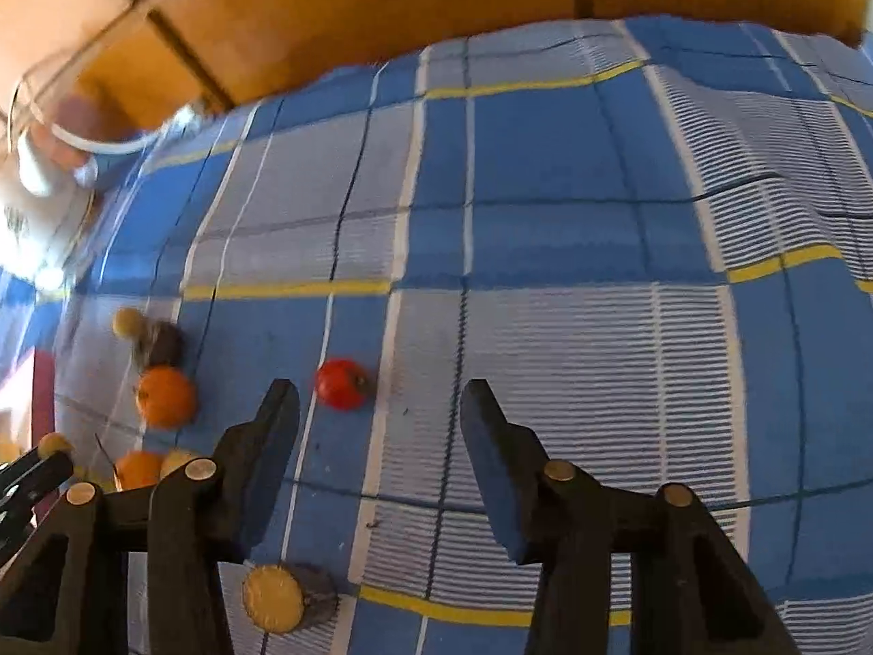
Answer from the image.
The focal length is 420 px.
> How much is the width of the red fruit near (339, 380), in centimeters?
2.6 cm
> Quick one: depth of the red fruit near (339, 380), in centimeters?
18.9 cm
